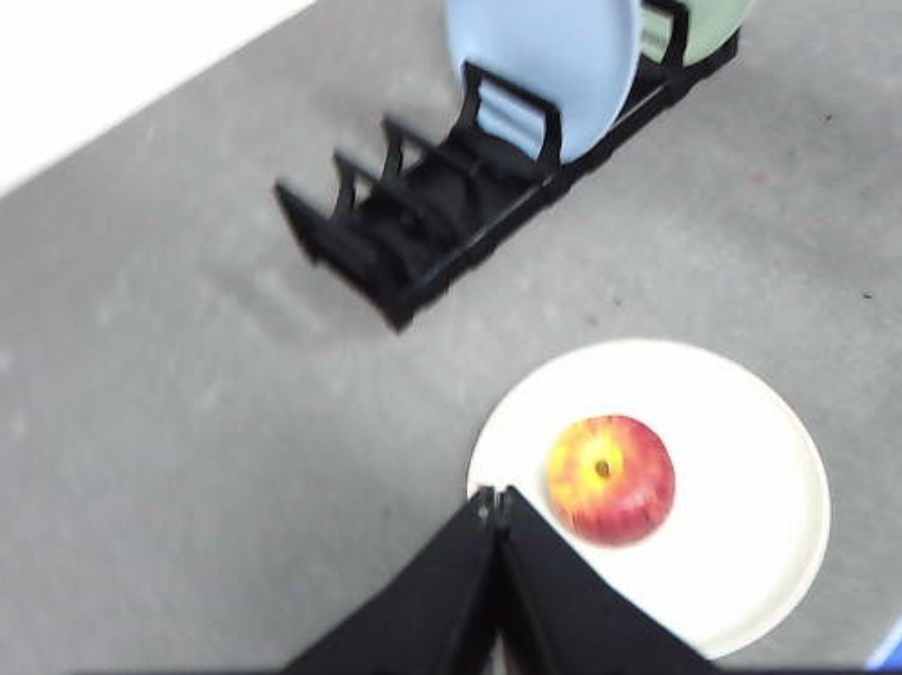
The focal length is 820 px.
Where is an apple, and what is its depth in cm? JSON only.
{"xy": [611, 478], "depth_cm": 45.2}
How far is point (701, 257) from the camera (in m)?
0.590
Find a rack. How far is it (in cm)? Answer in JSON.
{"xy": [468, 203], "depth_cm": 62.5}
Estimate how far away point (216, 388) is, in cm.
59.1
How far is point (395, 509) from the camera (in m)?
0.512
